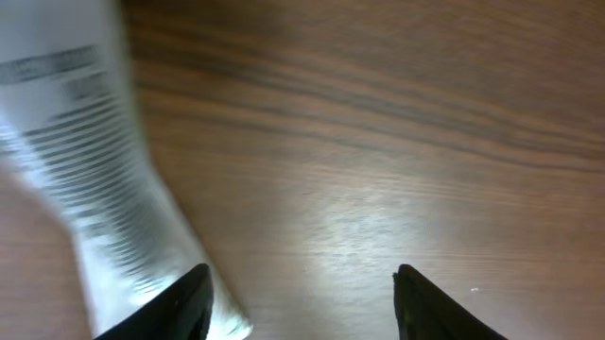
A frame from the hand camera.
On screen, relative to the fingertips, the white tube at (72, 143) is higher.
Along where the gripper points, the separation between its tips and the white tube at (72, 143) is 1.1 in.
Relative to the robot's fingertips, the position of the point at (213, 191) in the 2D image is higher.
